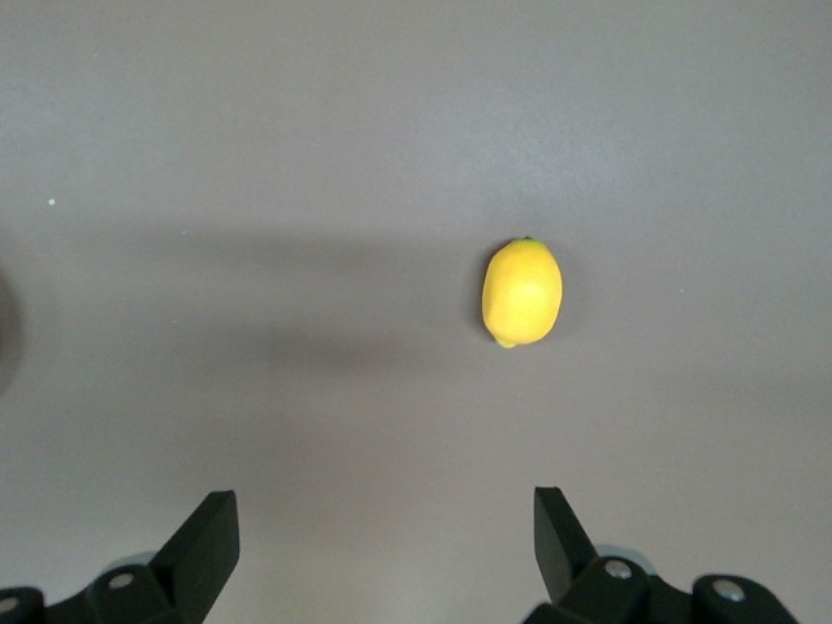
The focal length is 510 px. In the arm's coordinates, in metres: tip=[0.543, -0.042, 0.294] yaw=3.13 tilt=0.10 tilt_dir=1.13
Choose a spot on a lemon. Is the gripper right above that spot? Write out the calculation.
Lemon: pixel (523, 293)
Where the gripper would land: (417, 313)
Offset right in the image ≈ 0.081 m
Offset up in the image ≈ 0.028 m
Image right, in the arm's axes = (cos(yaw), sin(yaw)) = (cos(3.13), sin(3.13)) = (-1.000, 0.012)
Image up, in the arm's axes = (-sin(yaw), cos(yaw)) = (-0.012, -1.000)
Move = offset right × image right + offset up × image up = 0.081 × (-1.000, 0.012) + 0.028 × (-0.012, -1.000) = (-0.081, -0.027) m
New position = tip + move = (0.543, -0.042) + (-0.081, -0.027) = (0.462, -0.069) m
Distance to move = √((-0.081)² + (-0.027)²) = 0.085 m
Lined up (within 0.02 m)? 0.085 ≥ 0.02, so no
